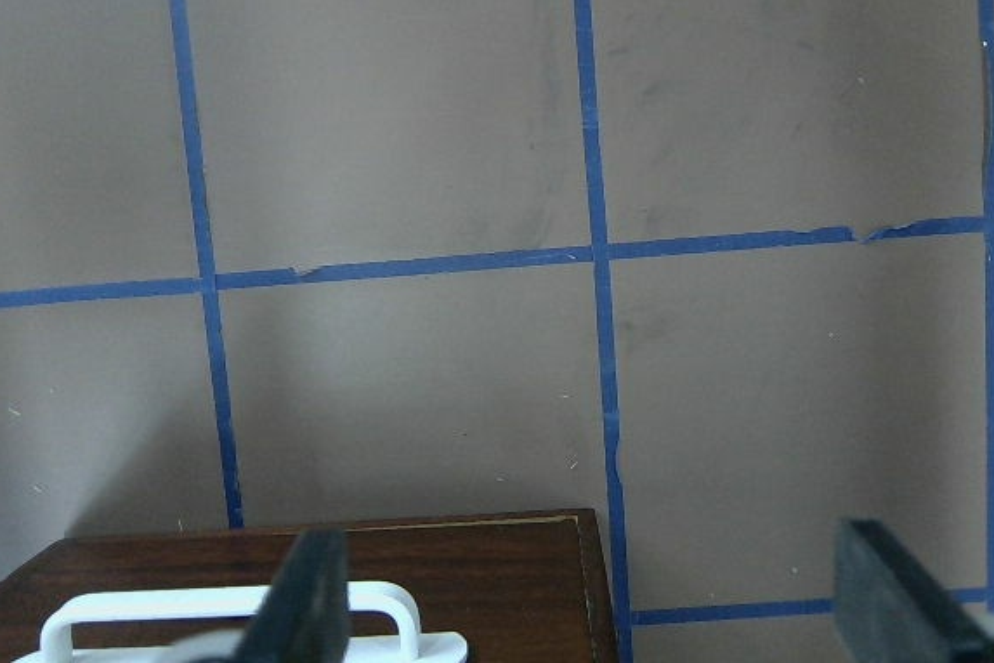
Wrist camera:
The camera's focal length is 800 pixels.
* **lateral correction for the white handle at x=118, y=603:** left
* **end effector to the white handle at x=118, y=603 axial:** 19.1 cm
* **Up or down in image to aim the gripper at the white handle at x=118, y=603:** down
